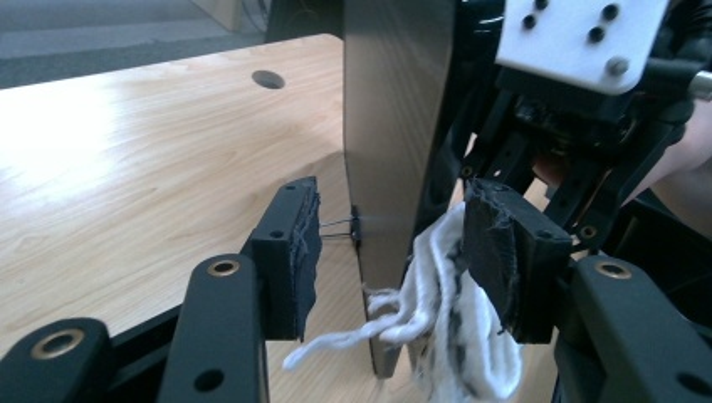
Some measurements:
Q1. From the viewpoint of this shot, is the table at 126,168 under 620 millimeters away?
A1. yes

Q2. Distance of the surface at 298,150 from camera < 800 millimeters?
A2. yes

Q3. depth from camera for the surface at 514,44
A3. ~117 millimeters

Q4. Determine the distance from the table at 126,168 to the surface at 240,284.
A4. ~355 millimeters

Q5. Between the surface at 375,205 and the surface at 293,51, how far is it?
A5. ~478 millimeters

